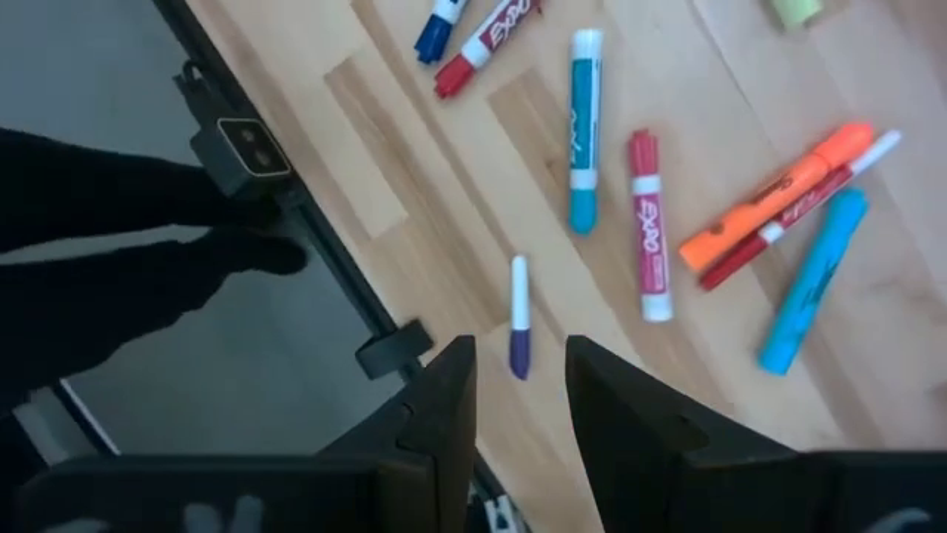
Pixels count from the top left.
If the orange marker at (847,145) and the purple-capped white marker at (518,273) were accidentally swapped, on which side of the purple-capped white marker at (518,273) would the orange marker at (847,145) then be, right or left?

Left

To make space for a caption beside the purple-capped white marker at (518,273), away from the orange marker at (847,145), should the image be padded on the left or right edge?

Left

